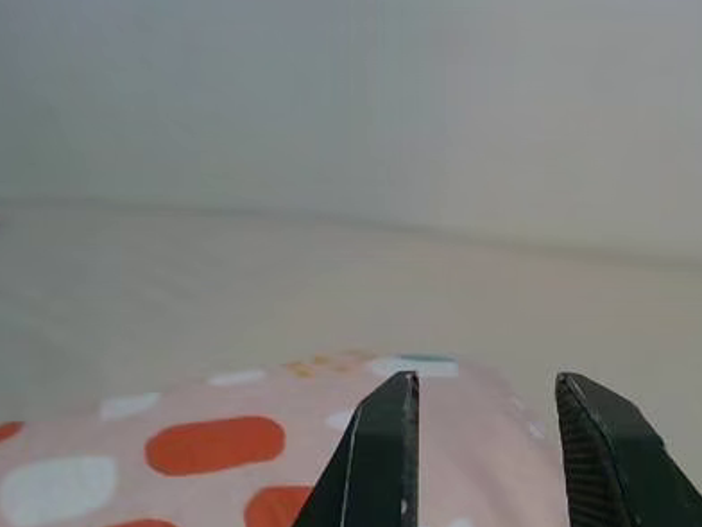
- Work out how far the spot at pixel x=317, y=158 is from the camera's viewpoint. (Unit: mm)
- 892 mm
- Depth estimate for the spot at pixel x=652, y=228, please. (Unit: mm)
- 855 mm
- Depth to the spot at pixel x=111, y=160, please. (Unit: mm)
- 941 mm
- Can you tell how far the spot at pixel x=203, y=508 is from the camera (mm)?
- 362 mm
